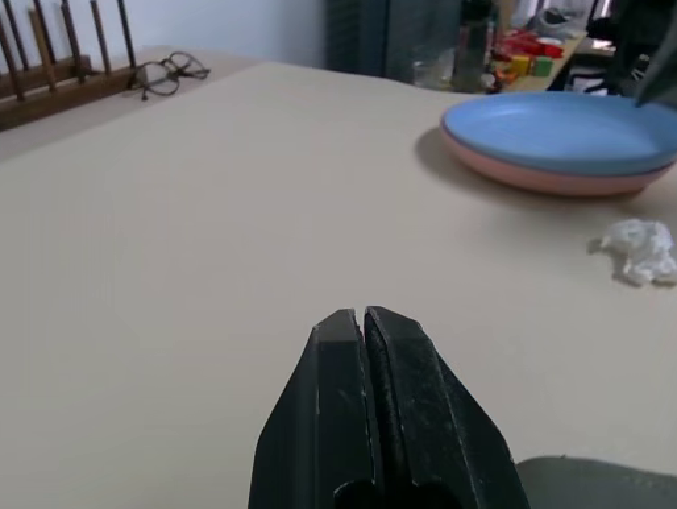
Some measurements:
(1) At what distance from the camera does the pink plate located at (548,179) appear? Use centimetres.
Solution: ~36.3 centimetres
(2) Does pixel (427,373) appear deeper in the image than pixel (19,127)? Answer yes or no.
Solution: No
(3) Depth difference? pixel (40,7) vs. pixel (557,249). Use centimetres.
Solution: ~27.6 centimetres
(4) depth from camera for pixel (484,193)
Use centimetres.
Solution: ~38.7 centimetres
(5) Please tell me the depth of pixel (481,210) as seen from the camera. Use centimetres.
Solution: ~36.8 centimetres
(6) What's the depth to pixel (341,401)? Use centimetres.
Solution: ~6.7 centimetres
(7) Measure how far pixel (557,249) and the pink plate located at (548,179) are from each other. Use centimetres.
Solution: ~5.9 centimetres
